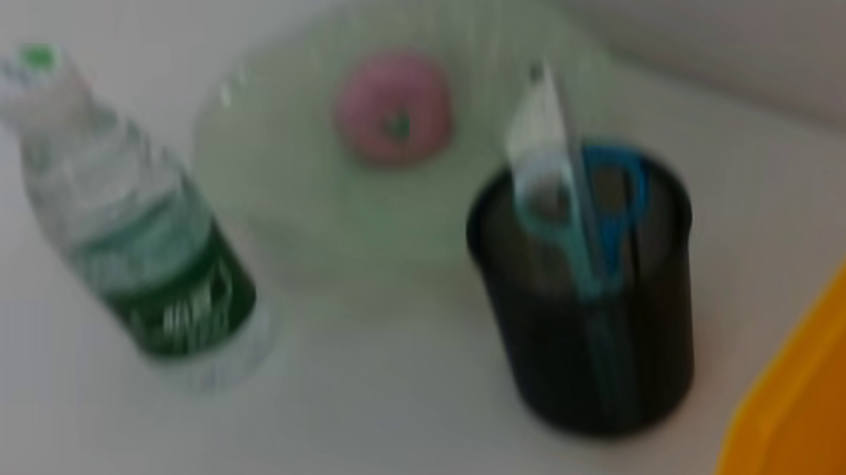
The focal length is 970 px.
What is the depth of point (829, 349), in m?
0.286
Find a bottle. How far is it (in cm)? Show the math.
Pixel: (119, 207)
Opposite edges: (66, 262), (181, 166)
Apparent size = √((181 - 66)² + (262 - 166)²) = 150 px
Physical size ≈ 5.8 cm
Depth = focal length × physical size / apparent size = 970 × 5.8 / 150 = 37.5 cm
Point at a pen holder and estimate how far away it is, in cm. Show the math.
Pixel: (602, 365)
Opposite edges: (495, 311), (689, 288)
Apparent size = √((689 - 495)² + (311 - 288)²) = 195 px
Physical size ≈ 7.3 cm
Depth = focal length × physical size / apparent size = 970 × 7.3 / 195 = 36.3 cm
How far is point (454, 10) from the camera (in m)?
0.552
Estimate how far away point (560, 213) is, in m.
0.365
